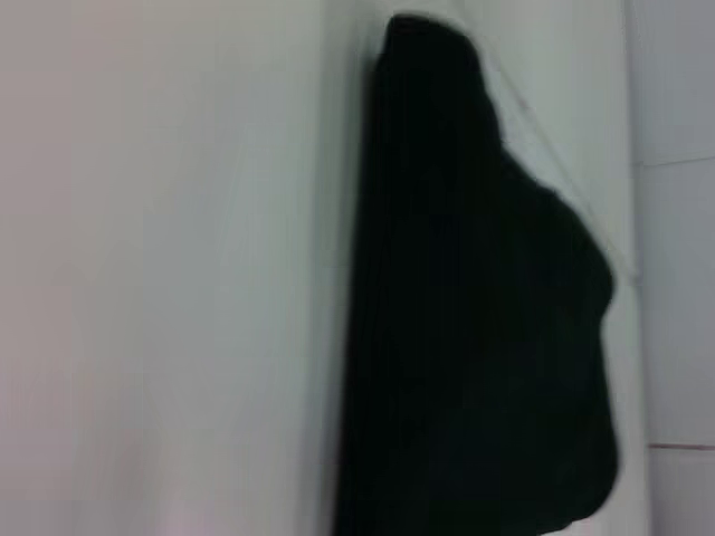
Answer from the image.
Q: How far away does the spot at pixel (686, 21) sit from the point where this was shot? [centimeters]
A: 94.7cm.
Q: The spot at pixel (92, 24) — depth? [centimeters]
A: 17.8cm.
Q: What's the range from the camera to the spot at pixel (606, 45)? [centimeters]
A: 84.2cm.
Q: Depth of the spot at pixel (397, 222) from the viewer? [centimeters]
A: 29.9cm.
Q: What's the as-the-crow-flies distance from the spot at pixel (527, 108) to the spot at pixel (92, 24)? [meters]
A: 0.405m.
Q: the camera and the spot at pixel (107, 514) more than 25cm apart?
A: No.
